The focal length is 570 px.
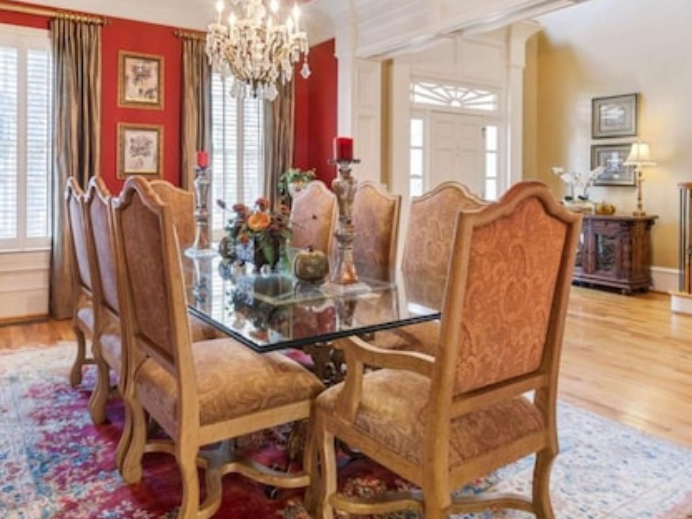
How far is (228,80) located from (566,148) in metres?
4.64

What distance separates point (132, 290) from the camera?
204 centimetres

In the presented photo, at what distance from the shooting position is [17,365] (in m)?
3.64

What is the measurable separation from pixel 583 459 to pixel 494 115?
5702 mm

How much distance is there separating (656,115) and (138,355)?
22.5 ft

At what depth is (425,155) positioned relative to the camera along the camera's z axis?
6882 millimetres

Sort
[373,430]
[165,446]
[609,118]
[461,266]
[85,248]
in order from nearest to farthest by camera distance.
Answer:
[461,266], [373,430], [165,446], [85,248], [609,118]

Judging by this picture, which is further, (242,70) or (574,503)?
(242,70)

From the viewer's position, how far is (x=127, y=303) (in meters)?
2.08

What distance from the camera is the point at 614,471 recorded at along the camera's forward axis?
2426 mm

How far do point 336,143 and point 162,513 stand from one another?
152cm

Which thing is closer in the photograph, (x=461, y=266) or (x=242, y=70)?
(x=461, y=266)

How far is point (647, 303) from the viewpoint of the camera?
6211 millimetres

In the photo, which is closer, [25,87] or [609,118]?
[25,87]

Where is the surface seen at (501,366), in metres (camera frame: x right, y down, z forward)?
(0.44, 0.30, 1.63)

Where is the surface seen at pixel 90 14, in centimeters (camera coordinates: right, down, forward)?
(-228, -219, 506)

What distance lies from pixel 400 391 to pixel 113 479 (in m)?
1.28

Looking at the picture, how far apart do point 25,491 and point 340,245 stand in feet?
5.18

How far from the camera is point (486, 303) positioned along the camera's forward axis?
1.53 m

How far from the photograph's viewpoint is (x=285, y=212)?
2684mm

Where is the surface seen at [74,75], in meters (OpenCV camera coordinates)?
(-2.37, -1.60, 4.91)

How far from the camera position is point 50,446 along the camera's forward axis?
2500 millimetres

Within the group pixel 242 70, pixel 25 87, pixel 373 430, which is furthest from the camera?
pixel 25 87
